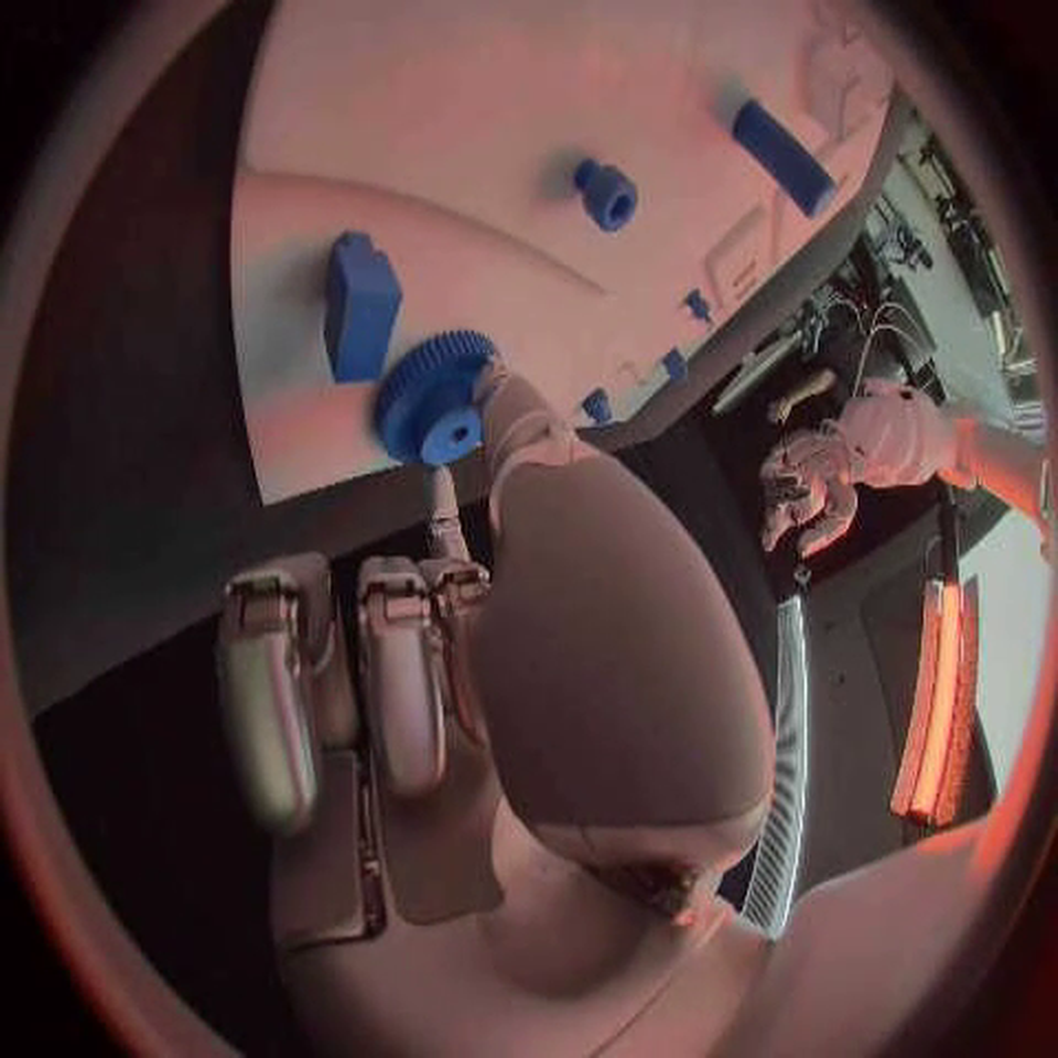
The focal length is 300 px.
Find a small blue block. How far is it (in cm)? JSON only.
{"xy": [362, 300], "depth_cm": 4.7}
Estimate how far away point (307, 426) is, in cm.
9.2
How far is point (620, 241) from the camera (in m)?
0.10
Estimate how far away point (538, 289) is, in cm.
10.3
